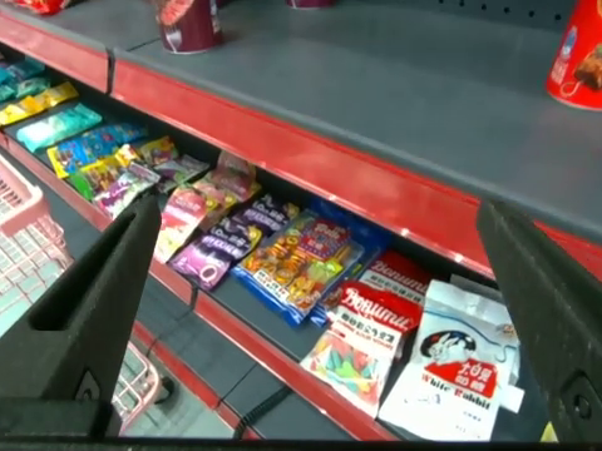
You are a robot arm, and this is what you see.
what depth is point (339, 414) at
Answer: ~0.597 meters
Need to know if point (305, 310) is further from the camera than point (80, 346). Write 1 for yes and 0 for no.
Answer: 1
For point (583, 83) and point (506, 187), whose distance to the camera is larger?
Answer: point (583, 83)
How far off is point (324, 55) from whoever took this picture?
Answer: ~0.421 meters
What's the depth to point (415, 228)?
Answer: ~0.274 meters
